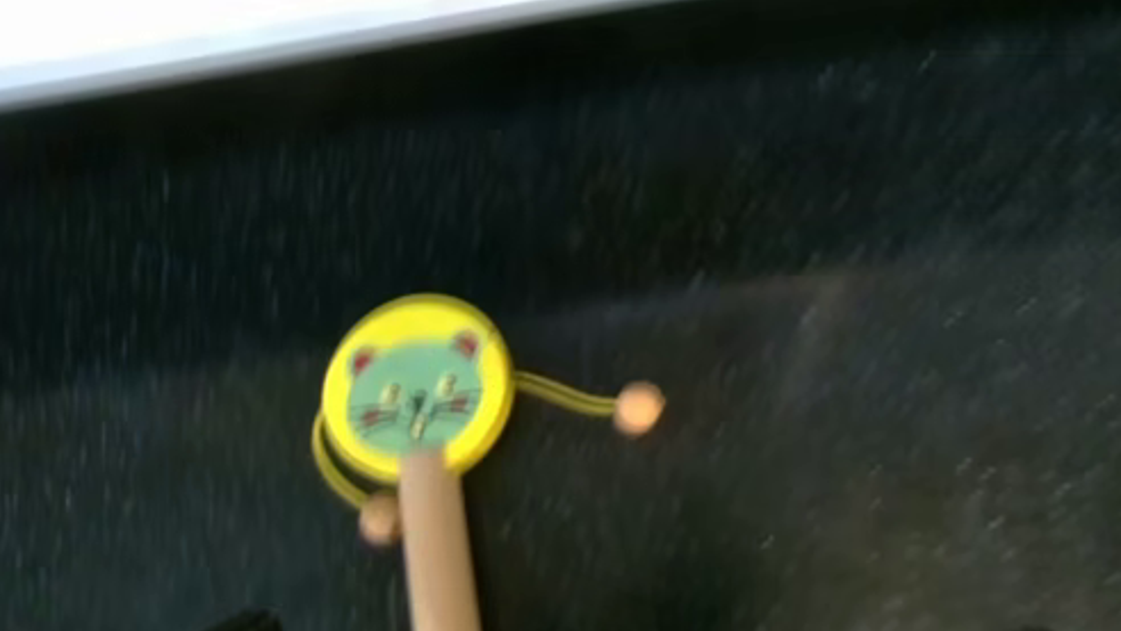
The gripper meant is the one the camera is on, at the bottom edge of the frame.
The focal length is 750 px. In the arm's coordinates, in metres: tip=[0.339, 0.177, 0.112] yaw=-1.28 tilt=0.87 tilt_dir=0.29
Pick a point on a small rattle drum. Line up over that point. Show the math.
Small rattle drum: at (424, 440)
Spot straight below the gripper: (677, 617)
Gap right in the picture ~ -0.066 m
Gap up in the picture ~ 0.044 m
Picture right, in the arm's axes = (cos(yaw), sin(yaw)) = (cos(-1.28), sin(-1.28)) = (0.287, -0.958)
Picture up, in the arm's axes = (-sin(yaw), cos(yaw)) = (0.958, 0.287)
Move = gap right * picture right + gap up * picture up = -0.066 * (0.287, -0.958) + 0.044 * (0.958, 0.287) = (0.023, 0.076) m
Goal = tip + move = (0.339, 0.177) + (0.023, 0.076) = (0.362, 0.253) m
Length of the move = sqrt(0.023**2 + 0.076**2) = 0.079 m
Lined up already (within 0.02 m)? 0.079 >= 0.02, so no
